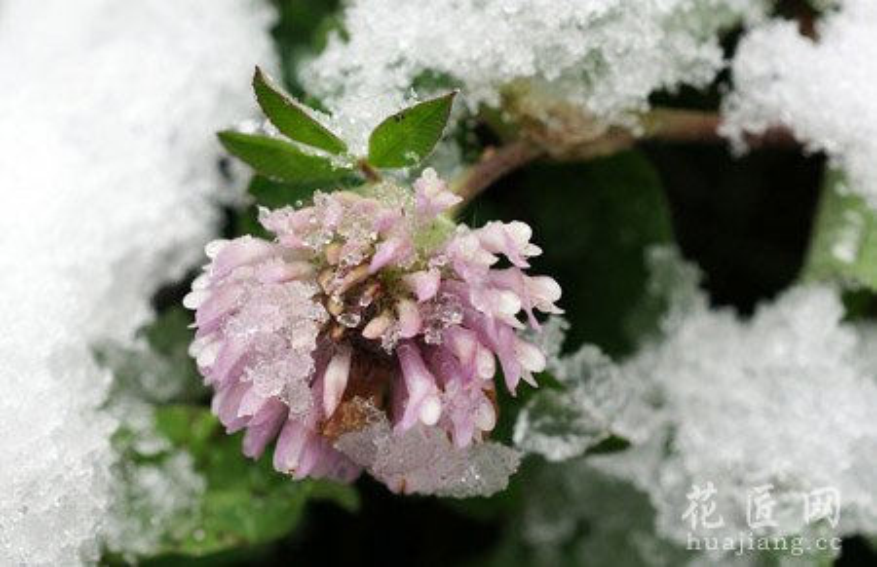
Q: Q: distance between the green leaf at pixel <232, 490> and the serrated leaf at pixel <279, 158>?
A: 3.3 cm
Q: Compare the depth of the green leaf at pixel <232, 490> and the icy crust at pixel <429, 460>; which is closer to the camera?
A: the icy crust
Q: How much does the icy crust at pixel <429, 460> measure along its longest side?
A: 1.3 cm
